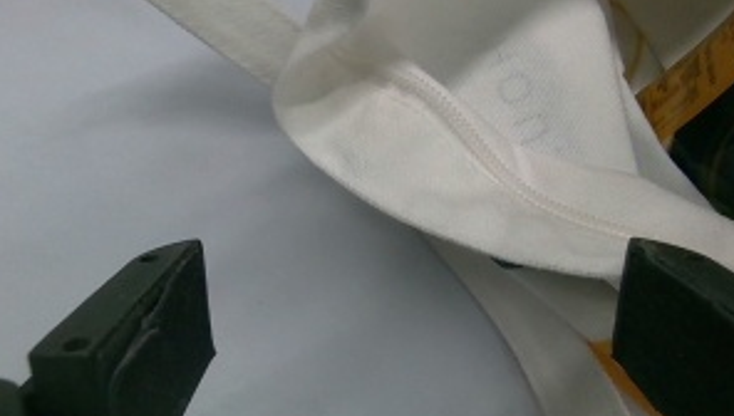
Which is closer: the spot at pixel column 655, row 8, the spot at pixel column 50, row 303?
The spot at pixel column 50, row 303 is in front.

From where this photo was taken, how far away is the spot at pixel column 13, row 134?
Looks like 0.183 m.

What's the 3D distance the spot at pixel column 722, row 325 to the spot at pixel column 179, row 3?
Close to 0.142 m.

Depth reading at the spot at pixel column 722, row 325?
0.071 m.

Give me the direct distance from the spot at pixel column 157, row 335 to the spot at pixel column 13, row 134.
It's about 0.148 m.

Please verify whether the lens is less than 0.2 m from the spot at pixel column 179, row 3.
Yes.

